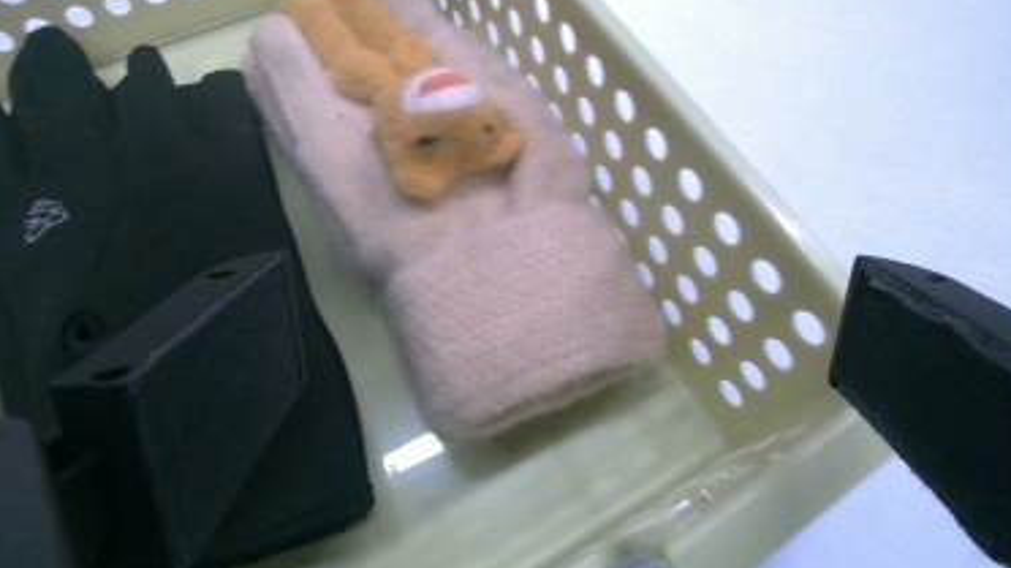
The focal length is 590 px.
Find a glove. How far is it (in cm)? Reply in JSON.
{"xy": [523, 313], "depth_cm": 16.2}
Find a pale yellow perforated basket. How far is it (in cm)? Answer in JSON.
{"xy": [688, 466], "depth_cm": 18.2}
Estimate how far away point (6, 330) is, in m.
0.171
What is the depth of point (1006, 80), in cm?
26.9
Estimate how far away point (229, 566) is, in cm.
15.2
